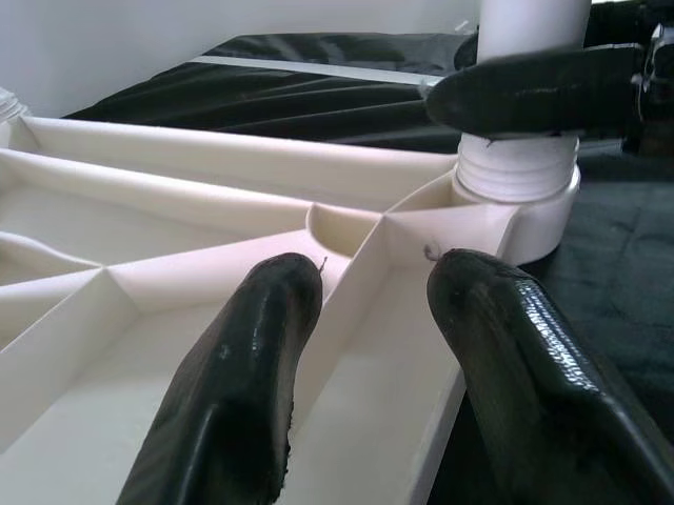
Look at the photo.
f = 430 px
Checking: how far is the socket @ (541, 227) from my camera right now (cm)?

about 20.3cm

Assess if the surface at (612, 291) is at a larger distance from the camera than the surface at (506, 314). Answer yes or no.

yes

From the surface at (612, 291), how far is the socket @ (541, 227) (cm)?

about 5.1cm

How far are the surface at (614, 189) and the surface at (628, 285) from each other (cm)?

about 8.4cm

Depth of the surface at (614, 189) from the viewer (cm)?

about 26.7cm

